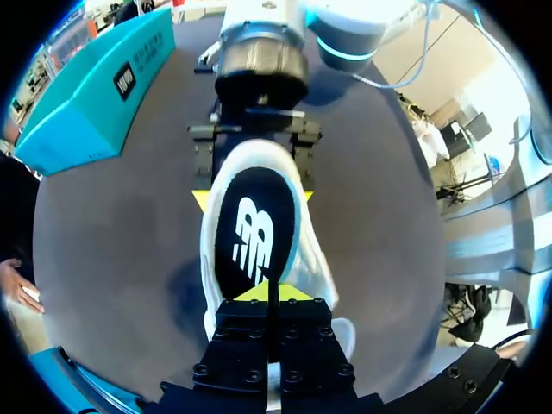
(1) Tell me how far into the scene pixel 204,316 sits, measured from the camera. Give it in millimetres. Don't use digits.
Solution: One hundred seventy-nine millimetres.
(2) At what distance from the camera does pixel 241,153 appear (millimetres)? Don't use digits.
Solution: One hundred eleven millimetres.
(3) Tell me the distance from the viewpoint to pixel 380,90. Give it in millimetres. Don't use digits.
Solution: Three hundred sixty-three millimetres.
(4) What's the camera depth reading for pixel 404,229 (millimetres)? Don't use digits.
Solution: Two hundred sixty-five millimetres.
(5) how far apart pixel 204,316 and pixel 241,153
Give it in millimetres. Don't use digits.
Solution: One hundred eighty-seven millimetres.
